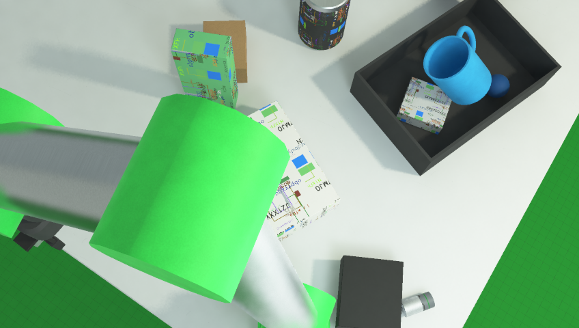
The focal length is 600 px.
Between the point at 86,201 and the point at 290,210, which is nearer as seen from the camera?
the point at 86,201

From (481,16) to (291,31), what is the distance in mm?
362

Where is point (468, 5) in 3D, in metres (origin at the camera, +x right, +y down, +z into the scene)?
(0.329, -0.291, 1.101)

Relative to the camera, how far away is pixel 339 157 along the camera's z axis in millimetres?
1051

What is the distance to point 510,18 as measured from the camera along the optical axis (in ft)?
3.504

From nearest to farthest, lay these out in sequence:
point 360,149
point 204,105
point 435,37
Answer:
point 204,105 < point 360,149 < point 435,37

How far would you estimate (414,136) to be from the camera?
1.065 metres

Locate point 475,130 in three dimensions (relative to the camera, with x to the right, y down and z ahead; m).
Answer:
(0.314, -0.056, 1.008)

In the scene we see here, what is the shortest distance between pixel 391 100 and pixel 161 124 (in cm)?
80.3

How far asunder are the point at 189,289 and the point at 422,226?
71.6 cm

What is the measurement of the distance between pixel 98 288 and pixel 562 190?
4.513ft

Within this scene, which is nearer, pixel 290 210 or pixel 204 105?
pixel 204 105

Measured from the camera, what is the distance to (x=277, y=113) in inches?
39.79

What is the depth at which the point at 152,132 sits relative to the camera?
33.4cm

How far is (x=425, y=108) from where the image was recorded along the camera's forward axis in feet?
3.446

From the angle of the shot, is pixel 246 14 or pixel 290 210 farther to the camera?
pixel 246 14

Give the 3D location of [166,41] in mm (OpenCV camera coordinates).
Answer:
(-230, -229, 1116)

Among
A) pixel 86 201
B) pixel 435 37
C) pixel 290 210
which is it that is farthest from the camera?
pixel 435 37

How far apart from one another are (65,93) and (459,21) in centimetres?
74.6

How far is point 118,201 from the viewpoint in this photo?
32.1cm

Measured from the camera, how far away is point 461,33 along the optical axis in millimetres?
985

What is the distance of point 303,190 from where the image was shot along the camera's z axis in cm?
96.9

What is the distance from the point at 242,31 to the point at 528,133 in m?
0.546
